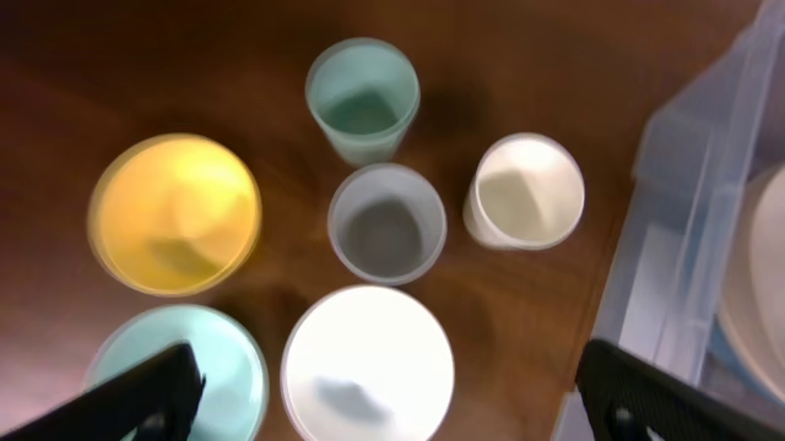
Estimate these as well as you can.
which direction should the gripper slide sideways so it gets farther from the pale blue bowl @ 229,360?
right
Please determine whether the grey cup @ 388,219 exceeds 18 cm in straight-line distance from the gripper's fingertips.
Yep.
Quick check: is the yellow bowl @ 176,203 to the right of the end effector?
Nope.
